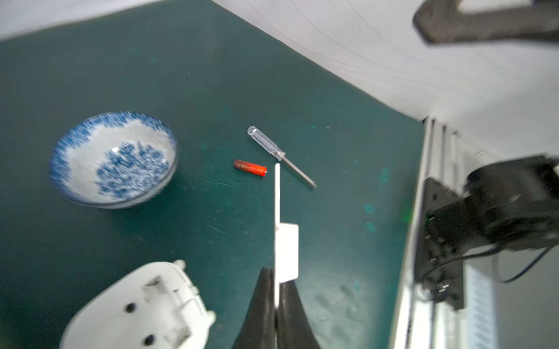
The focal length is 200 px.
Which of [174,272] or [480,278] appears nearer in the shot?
[174,272]

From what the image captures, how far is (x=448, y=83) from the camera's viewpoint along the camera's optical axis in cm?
43.8

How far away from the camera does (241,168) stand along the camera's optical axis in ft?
0.952

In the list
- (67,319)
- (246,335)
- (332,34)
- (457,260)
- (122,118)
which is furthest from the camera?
(332,34)

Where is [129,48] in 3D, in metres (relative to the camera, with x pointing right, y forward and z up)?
(-0.276, 0.366, 0.212)

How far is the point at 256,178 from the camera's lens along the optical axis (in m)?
0.294

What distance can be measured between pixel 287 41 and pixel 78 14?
449 millimetres

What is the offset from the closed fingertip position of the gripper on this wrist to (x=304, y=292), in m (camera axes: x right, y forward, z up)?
(0.032, 0.136, -0.086)

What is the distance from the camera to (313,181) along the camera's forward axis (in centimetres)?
31.6

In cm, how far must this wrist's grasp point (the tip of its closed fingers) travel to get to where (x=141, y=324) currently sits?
14.3

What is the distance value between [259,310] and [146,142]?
10.17 inches

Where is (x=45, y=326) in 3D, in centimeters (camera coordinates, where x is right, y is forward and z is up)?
(-20.2, 17.1, -12.9)

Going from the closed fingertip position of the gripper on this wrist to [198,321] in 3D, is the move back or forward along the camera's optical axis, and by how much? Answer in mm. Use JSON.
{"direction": "forward", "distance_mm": 73}

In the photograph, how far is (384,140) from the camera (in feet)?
1.351

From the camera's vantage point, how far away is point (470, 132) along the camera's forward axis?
0.477 m

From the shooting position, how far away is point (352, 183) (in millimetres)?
333

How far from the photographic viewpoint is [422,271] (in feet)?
0.890

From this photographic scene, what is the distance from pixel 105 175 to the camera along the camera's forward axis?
227 mm

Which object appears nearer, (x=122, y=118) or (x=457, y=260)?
(x=122, y=118)

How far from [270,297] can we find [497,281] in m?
0.429

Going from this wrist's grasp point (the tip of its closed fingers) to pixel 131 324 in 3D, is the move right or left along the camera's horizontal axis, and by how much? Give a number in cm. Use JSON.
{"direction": "left", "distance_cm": 11.6}

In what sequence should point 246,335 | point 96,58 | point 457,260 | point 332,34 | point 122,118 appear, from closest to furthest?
point 246,335 → point 122,118 → point 457,260 → point 96,58 → point 332,34

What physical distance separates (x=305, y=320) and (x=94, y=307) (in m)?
0.188

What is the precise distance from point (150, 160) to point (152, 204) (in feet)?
0.175

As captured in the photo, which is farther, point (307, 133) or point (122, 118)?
point (307, 133)

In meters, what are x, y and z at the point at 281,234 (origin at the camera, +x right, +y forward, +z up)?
(0.002, 0.084, -0.026)

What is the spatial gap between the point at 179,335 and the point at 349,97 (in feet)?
1.608
